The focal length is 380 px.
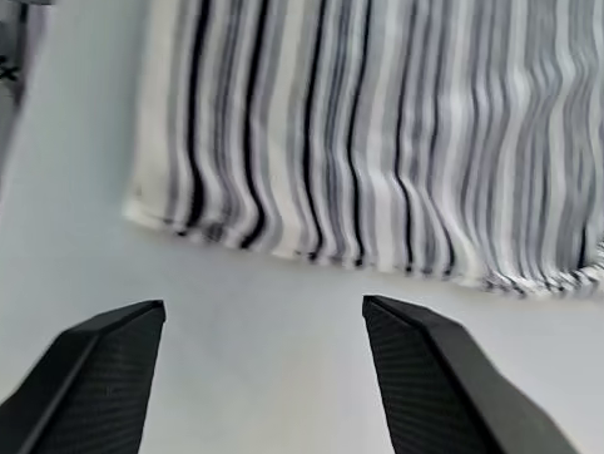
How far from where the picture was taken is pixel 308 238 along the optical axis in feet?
0.405

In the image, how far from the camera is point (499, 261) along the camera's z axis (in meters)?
0.170

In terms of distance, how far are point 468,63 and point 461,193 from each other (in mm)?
56

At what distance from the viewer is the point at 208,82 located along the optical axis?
0.118 m

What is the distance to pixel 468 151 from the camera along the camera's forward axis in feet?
0.549

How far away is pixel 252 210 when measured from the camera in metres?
0.115

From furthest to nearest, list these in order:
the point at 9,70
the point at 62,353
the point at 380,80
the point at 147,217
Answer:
1. the point at 9,70
2. the point at 380,80
3. the point at 147,217
4. the point at 62,353

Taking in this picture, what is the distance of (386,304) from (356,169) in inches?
2.41

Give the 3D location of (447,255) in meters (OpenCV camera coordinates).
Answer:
(0.056, 0.011, 0.149)

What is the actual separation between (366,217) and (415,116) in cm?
5.0

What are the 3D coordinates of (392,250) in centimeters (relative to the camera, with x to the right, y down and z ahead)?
(3.3, 0.9, 13.9)

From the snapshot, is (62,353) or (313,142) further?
(313,142)

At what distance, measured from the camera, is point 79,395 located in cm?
5.7

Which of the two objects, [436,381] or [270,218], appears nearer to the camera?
[436,381]

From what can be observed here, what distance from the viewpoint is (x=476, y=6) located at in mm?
180

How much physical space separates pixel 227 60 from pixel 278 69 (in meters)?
0.018

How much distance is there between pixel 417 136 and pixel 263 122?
65 millimetres

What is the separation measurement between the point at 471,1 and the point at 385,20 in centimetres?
5.2

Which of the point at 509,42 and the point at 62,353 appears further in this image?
the point at 509,42

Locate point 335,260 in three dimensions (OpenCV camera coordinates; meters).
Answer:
(0.011, 0.012, 0.131)

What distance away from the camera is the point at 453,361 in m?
0.063

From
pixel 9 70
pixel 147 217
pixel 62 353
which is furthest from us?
pixel 9 70

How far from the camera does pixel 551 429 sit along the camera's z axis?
5.4 cm
